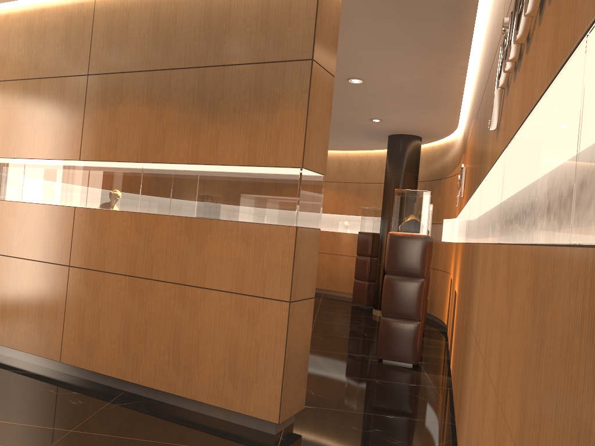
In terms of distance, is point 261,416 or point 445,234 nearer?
point 261,416

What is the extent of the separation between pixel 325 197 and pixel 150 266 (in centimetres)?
822

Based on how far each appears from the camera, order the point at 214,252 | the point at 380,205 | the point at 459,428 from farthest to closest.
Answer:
the point at 380,205
the point at 214,252
the point at 459,428

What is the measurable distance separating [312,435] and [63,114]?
3.42 metres

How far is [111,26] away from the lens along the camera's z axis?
4374mm

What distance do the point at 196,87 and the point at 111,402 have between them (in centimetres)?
247

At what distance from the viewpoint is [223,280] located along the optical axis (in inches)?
148

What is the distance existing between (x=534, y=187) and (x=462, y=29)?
3.61 metres

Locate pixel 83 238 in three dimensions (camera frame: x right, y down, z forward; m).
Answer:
(-1.82, 0.13, 4.39)

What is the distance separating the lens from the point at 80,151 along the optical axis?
446cm

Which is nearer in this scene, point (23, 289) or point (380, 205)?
point (23, 289)

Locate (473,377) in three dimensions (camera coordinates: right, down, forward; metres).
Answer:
(0.91, 0.80, 2.66)

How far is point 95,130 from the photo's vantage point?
4.40 metres

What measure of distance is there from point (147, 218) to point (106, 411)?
1455 mm

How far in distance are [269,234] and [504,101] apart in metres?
1.80

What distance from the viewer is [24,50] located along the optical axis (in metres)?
4.86

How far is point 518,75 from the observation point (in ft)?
6.28

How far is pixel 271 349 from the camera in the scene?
11.6 ft

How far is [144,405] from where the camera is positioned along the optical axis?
389cm

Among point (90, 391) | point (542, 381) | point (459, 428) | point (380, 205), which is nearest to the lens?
point (542, 381)

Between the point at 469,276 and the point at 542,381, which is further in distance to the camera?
the point at 469,276

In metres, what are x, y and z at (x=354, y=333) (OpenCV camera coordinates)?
(0.83, 1.60, 7.51)

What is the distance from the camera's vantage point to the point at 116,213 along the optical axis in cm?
424
